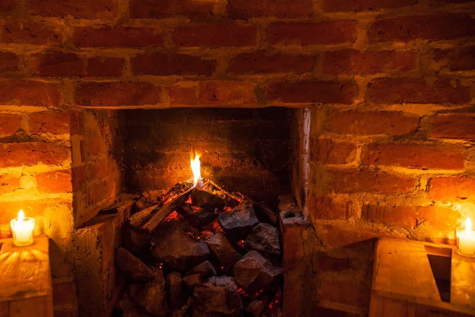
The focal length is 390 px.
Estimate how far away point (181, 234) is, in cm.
105.1
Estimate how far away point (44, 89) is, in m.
0.78
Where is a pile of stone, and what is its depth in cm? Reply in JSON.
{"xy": [203, 255], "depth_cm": 100.1}
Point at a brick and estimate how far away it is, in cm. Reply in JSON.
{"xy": [416, 91], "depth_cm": 74.0}
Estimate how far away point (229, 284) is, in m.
0.94
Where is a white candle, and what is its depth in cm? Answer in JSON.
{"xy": [22, 230], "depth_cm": 73.7}
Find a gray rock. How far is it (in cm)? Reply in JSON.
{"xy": [178, 245], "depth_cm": 102.0}
